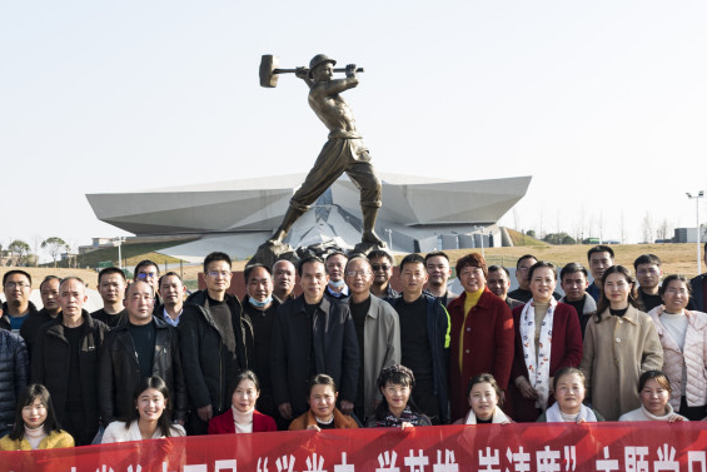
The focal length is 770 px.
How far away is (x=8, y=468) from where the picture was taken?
3.70 meters

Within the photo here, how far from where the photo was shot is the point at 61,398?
13.6 feet

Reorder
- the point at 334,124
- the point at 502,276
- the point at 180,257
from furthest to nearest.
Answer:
1. the point at 180,257
2. the point at 334,124
3. the point at 502,276

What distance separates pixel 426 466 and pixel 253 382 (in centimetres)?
102

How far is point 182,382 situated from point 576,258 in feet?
128

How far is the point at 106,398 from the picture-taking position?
4110 mm

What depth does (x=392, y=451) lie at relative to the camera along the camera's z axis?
4.02m

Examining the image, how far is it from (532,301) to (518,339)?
0.89 ft

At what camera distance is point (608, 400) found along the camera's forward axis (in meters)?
4.68

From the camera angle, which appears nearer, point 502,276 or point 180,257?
point 502,276

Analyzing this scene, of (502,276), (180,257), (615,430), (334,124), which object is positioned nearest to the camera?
(615,430)

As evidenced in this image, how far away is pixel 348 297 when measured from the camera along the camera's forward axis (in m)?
4.64

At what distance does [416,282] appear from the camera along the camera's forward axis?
4.61 meters

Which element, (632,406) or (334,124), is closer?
(632,406)

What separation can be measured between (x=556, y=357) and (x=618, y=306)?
1.58ft

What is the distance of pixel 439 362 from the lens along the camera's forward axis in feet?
15.0

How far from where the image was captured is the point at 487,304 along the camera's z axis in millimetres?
4631

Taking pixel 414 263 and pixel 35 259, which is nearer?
pixel 414 263

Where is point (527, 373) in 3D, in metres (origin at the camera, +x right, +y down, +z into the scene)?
(1.06, 0.85, 4.75)

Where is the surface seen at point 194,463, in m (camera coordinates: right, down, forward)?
(-0.81, 1.17, 3.84)

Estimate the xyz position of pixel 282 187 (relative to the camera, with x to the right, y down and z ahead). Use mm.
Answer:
(-4126, -2778, 44247)

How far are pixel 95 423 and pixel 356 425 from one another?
4.81 ft

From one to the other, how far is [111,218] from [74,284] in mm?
39879
